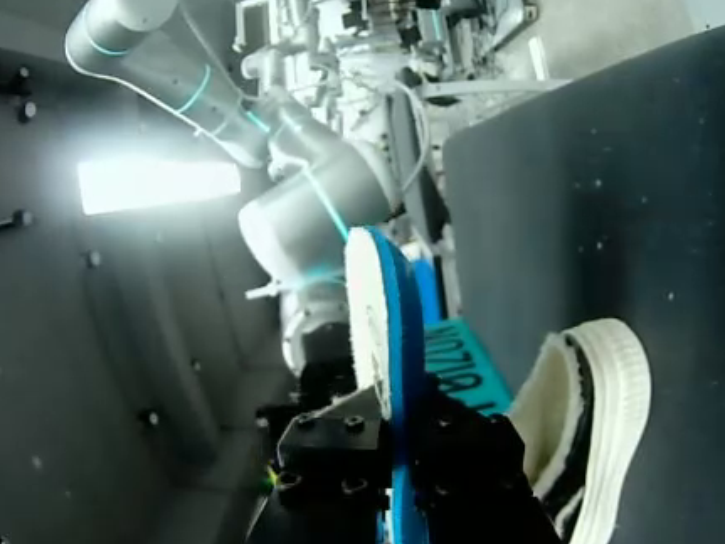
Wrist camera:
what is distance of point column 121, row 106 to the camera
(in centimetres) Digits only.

225.7

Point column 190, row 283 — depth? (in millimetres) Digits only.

3544

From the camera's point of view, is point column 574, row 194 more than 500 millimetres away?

nope

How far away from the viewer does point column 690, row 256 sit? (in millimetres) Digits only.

111

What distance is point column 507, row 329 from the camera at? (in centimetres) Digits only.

45.1

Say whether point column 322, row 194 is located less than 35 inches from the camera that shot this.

yep

